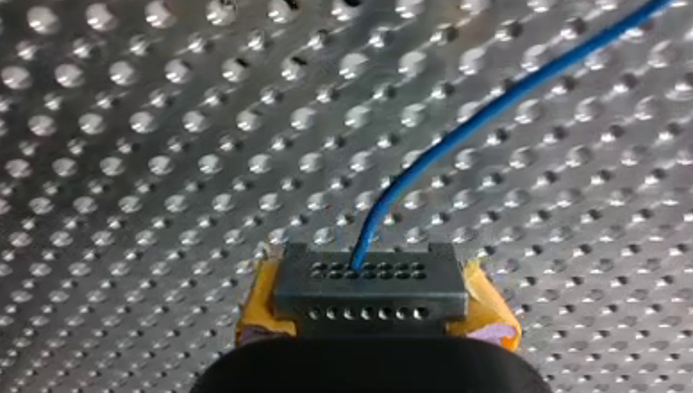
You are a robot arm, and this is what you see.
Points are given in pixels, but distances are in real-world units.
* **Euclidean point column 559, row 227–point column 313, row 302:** 0.14 metres
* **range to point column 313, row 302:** 0.12 metres
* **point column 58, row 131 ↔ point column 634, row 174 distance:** 0.22 metres
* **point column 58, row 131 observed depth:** 0.21 metres
